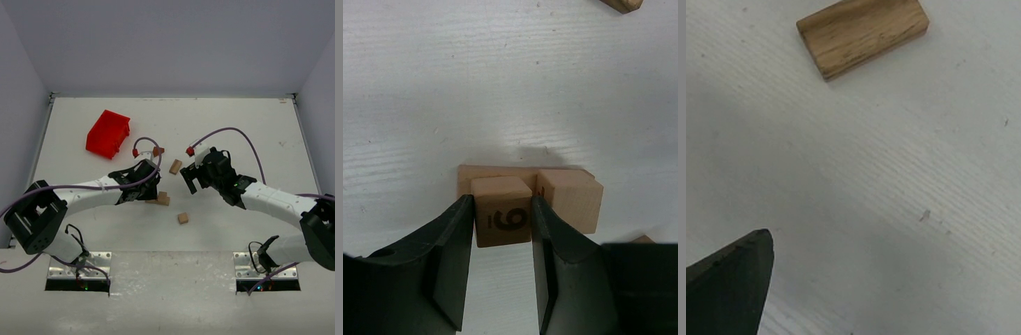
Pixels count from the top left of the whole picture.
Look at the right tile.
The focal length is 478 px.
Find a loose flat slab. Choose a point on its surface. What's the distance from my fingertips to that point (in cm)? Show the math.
Where the fingertips would meet: pixel (917, 230), depth ≈ 14.9 cm
Loose flat slab: pixel (863, 27), depth ≈ 23.3 cm
Forward = object depth − fingertip depth = 23.3 − 14.9 = 8.4 cm
Right of the fingertips ≈ -2.7 cm
Down from the fingertips ≈ -8.9 cm
Straight-line distance = √(forward² + right² + down²) = √(8.4² + (-2.7)² + (-8.9)²) = 12.5 cm
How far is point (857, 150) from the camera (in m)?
0.240
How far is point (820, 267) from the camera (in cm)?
23.3
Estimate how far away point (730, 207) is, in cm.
23.0
